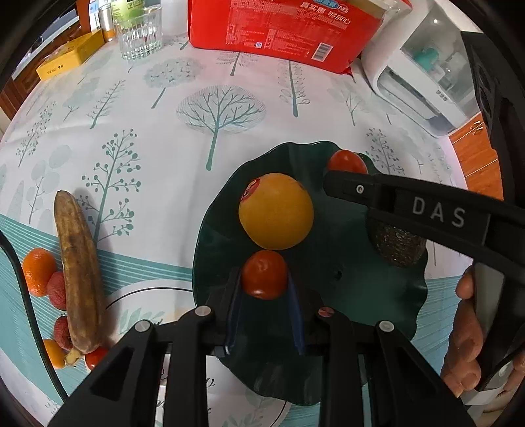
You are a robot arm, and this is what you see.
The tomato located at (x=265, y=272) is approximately 0.026 meters in width.
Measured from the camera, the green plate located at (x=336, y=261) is 0.171 meters away.
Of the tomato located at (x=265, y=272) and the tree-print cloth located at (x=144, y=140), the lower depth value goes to the tomato.
